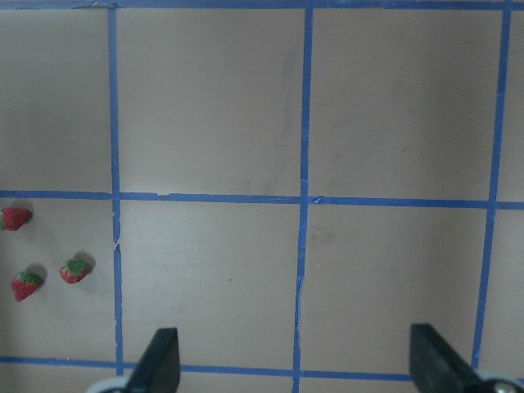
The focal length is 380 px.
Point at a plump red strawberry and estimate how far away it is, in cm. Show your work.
Position in the image: (13, 217)
Edges: (16, 208), (16, 229)
Size in the image = 229 - 208 = 21 px
True size: about 2.7 cm
Distance = focal length * true size / size in the image = 380 * 2.7 / 21 = 48.9 cm
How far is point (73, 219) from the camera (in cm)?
50.1
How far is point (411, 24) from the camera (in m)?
0.456
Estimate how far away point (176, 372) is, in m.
0.141
